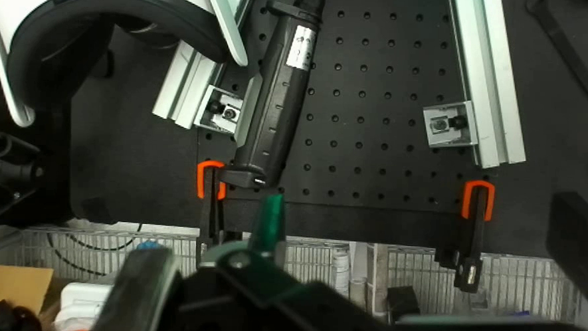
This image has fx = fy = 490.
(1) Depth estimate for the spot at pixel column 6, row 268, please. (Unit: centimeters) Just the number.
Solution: 110.8
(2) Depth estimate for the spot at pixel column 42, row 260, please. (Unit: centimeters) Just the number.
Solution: 133.7
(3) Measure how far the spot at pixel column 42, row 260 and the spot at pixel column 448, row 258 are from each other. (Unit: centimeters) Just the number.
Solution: 116.9
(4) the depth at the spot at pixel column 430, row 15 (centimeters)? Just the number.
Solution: 45.8
